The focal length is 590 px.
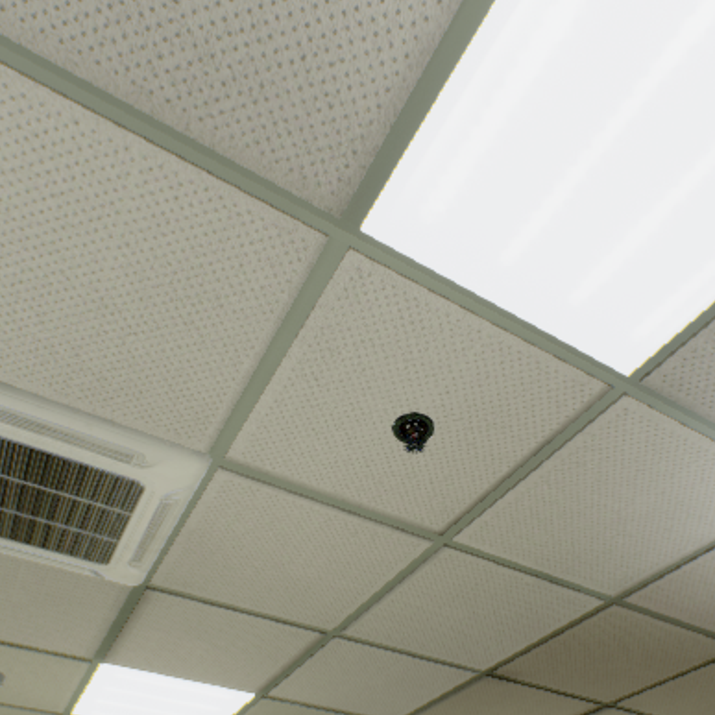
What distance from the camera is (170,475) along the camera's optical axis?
208 cm

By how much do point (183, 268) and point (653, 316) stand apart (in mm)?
1302

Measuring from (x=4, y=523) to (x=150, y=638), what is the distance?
3.77 ft

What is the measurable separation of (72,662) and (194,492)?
1.86 m

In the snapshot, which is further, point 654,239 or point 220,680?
point 220,680

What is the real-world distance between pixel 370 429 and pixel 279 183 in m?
0.86

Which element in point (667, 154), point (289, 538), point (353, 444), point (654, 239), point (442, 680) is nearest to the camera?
point (667, 154)

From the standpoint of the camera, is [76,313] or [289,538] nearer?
[76,313]

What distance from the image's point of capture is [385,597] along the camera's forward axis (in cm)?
269

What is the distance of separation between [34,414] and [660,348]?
1964 mm

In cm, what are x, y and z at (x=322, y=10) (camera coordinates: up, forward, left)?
(66, 127, 7)

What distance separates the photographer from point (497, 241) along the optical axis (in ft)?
5.11

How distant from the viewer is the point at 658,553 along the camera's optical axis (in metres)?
2.42

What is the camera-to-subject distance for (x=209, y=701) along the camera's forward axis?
11.7 ft

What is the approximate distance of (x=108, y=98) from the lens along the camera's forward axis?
54.9 inches

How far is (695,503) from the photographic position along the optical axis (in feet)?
7.22

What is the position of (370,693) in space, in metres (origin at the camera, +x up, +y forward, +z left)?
(-2.12, 3.44, -0.08)

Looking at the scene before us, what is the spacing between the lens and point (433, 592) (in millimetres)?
2653

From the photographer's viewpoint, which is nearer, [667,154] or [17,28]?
[17,28]

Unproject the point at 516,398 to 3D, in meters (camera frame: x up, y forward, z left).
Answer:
(-0.14, 1.88, -0.51)

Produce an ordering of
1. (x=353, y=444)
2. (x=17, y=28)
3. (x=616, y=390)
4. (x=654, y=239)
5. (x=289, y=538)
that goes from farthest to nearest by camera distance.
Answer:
(x=289, y=538), (x=353, y=444), (x=616, y=390), (x=654, y=239), (x=17, y=28)

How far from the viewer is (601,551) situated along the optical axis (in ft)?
7.93

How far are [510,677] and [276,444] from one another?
7.64 feet
